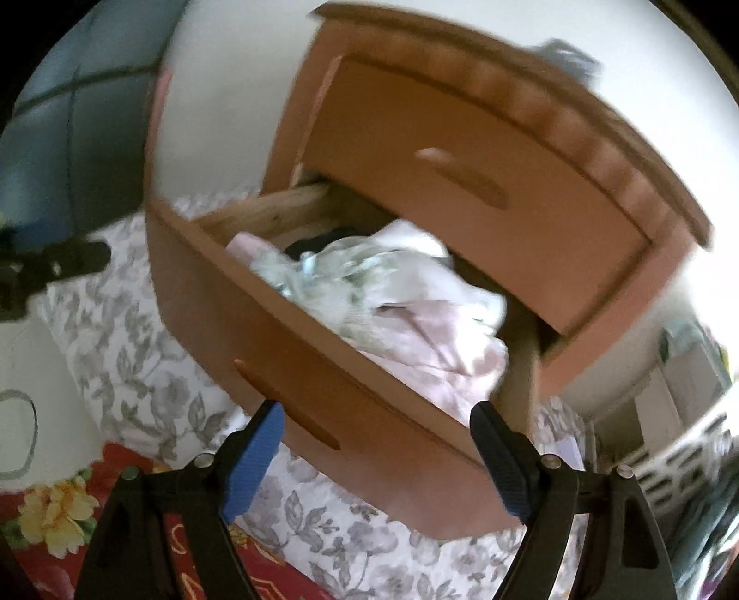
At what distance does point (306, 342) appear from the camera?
0.137 metres

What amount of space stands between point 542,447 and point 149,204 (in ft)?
2.433

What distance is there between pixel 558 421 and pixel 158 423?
2.688 ft

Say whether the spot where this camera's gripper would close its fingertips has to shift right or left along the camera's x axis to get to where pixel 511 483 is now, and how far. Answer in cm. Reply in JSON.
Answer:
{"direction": "right", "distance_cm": 4.1}

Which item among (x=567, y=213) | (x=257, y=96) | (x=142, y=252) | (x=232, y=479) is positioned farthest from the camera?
(x=257, y=96)

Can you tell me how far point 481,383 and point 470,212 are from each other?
163 millimetres

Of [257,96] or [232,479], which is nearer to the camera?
[232,479]

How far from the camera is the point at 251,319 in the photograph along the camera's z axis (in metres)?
0.151

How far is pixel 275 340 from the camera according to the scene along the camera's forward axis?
15.0 centimetres

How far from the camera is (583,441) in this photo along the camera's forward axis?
56.8 centimetres

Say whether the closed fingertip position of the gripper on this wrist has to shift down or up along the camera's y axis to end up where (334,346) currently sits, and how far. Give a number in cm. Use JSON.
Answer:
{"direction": "up", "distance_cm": 2.6}

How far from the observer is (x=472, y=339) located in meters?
0.214

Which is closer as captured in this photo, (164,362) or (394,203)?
(394,203)

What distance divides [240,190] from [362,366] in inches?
31.71

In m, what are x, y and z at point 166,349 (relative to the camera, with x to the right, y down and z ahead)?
(-0.313, 0.036, 0.345)

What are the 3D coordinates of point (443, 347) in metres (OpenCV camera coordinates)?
(0.054, 0.017, 0.218)

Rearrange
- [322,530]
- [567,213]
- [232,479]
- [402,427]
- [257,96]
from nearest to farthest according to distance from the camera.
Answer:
[232,479] → [402,427] → [567,213] → [322,530] → [257,96]

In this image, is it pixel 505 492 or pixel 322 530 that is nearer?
pixel 505 492

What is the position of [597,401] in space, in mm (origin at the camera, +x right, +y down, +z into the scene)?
(680, 233, 643)

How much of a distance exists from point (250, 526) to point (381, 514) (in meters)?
0.173

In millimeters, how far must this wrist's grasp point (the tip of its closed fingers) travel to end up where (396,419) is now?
17

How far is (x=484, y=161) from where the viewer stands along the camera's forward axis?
219 mm

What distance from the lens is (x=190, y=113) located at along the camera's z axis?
72.5 centimetres

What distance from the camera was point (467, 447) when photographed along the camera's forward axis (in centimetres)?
13.1

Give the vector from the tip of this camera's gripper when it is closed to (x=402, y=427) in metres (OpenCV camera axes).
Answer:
(0.013, 0.016, 0.009)

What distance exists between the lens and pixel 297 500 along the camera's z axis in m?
0.295

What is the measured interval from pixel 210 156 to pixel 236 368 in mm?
1041
